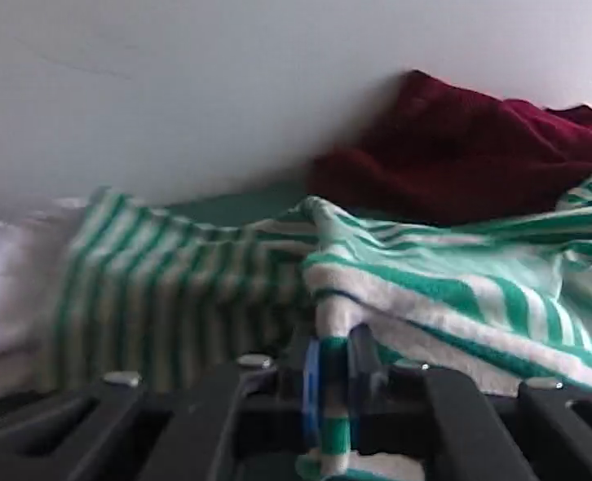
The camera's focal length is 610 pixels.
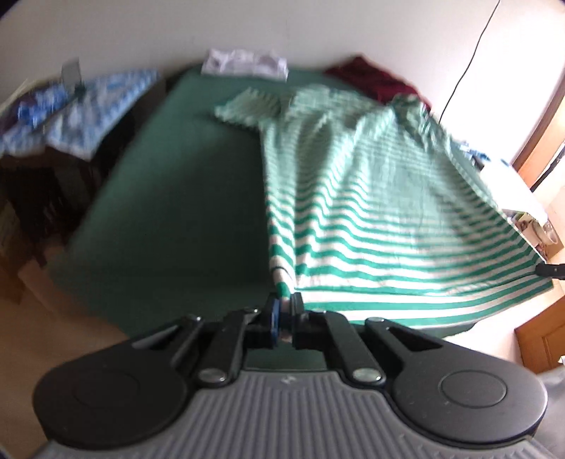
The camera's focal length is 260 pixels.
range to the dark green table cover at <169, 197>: 317 millimetres.
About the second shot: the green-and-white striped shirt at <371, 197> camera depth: 354 millimetres.
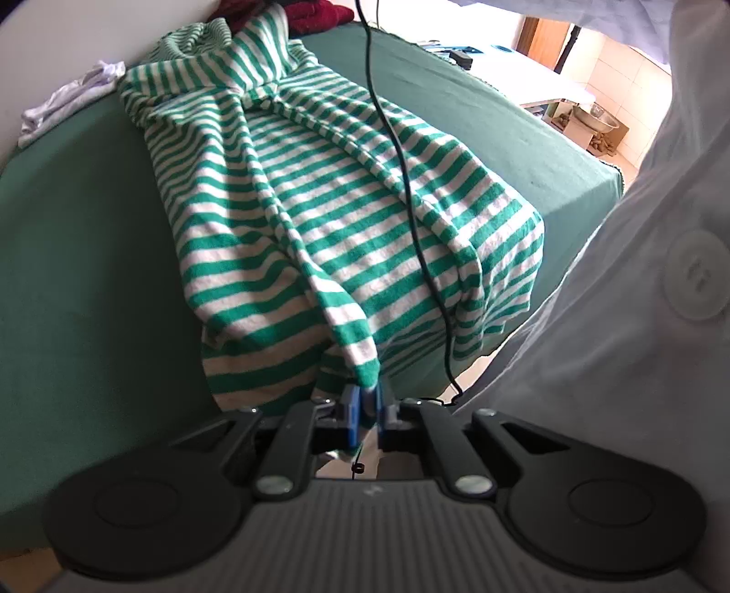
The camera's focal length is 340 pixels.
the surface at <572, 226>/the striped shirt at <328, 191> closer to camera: The striped shirt at <328, 191>.
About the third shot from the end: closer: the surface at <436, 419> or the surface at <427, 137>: The surface at <436, 419>.
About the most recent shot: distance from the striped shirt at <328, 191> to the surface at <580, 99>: 993 millimetres.
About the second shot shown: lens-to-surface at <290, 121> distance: 460 millimetres.
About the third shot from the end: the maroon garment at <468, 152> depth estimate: 513 millimetres.
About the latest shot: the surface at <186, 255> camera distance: 176 millimetres.
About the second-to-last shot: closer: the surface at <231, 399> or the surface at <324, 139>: The surface at <231, 399>.
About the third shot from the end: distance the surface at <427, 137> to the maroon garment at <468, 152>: 41 millimetres.
